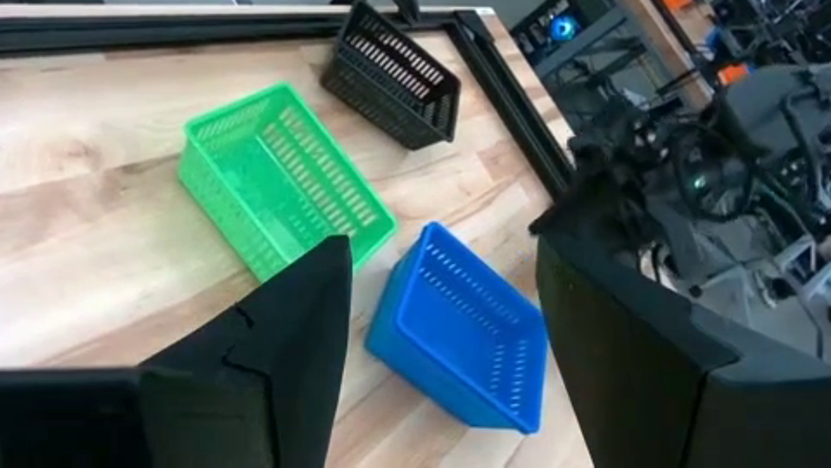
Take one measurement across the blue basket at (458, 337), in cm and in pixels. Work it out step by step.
Actual size: about 12.2 cm
Opposite edges: (429, 397), (512, 288)
Size in pixels = sqrt((512 - 429)^2 + (397 - 288)^2) = 137 px
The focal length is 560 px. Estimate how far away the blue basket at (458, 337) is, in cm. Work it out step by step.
Depth = focal length * actual size / size in pixels = 560 * 12.2 / 137 = 49.9 cm
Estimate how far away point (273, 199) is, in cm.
46.4
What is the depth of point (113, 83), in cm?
41.8
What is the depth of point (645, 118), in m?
0.442
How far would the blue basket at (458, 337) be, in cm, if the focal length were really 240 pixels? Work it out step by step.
Depth = focal length * actual size / size in pixels = 240 * 12.2 / 137 = 21.4 cm
